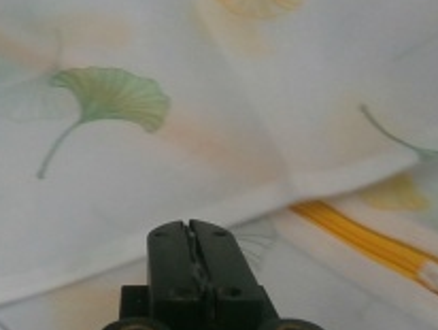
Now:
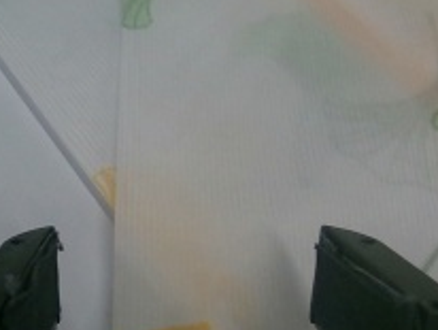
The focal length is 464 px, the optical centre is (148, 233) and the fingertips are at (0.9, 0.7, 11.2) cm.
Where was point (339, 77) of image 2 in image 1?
out of view
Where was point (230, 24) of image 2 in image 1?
out of view
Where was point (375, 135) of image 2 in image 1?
[15, 100]
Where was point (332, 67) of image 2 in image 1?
out of view
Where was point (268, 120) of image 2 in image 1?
out of view
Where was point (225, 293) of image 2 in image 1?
out of view
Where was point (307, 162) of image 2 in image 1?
out of view
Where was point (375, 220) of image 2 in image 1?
[13, 144]
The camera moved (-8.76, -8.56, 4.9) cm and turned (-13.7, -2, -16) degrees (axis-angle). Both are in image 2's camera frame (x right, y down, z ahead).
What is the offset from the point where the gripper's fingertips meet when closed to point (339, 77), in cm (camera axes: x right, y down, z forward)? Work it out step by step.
In image 1: out of view, so can't triangulate
Estimated depth ≈ 13.3 cm
Right of the camera = (x - centre x) * depth / focal length = (339 - 148) * 13.3 / 464 = 5.5 cm
Down from the camera = (y - centre y) * depth / focal length = (77 - 233) * 13.3 / 464 = -4.5 cm
From the fingertips = (right, down, depth) - fingertips = (5.5, -4.5, 13.3) - (0.9, 0.7, 11.2) = (4.6, -5.2, 2.1) cm
If I closed now, would that point be between the fingertips? no
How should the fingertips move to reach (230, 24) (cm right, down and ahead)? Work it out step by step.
In image 1: out of view, so can't triangulate
Estimated depth ≈ 14.0 cm
Right of the camera = (x - centre x) * depth / focal length = (230 - 148) * 14.0 / 464 = 2.5 cm
Down from the camera = (y - centre y) * depth / focal length = (24 - 233) * 14.0 / 464 = -6.3 cm
From the fingertips = (right, down, depth) - fingertips = (2.5, -6.3, 14.0) - (0.9, 0.7, 11.2) = (1.6, -7.0, 2.8) cm
If I closed now, would that point be between the fingertips? no
